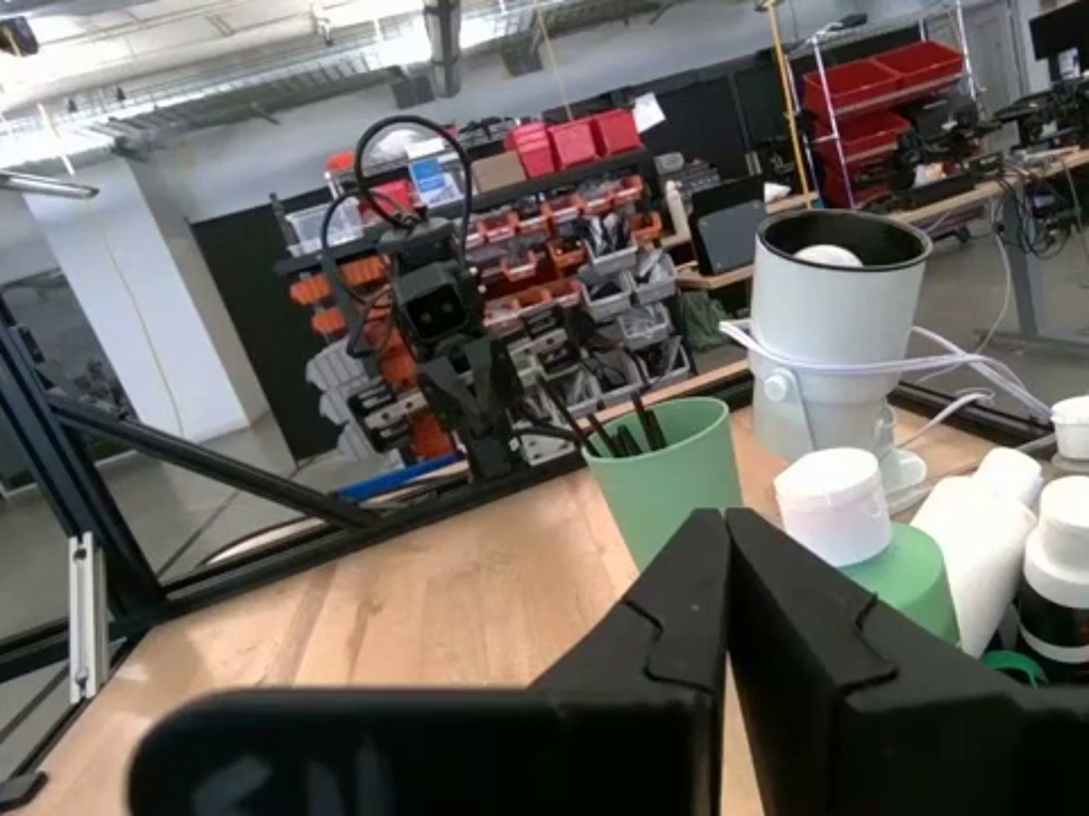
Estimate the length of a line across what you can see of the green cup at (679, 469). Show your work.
Physical size: about 7.4 cm
Opposite edges: (609, 503), (732, 445)
Size in the image = sqrt((732 - 609)^2 + (503 - 445)^2) = 136 px
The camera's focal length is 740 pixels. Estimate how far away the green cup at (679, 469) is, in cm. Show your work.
Distance = focal length * physical size / size in the image = 740 * 7.4 / 136 = 40.3 cm
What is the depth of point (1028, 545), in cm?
28.4
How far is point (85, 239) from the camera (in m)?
4.302
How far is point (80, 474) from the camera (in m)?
0.651
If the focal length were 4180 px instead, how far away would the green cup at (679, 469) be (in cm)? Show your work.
Distance = focal length * physical size / size in the image = 4180 * 7.4 / 136 = 227.4 cm
